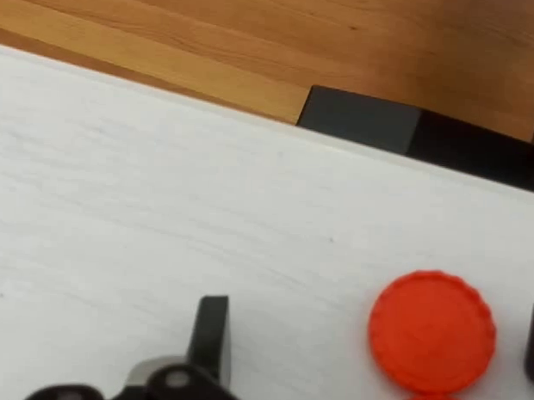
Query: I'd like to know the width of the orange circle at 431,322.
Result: roughly 3.1 centimeters
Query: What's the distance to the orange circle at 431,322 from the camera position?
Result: roughly 15.9 centimeters
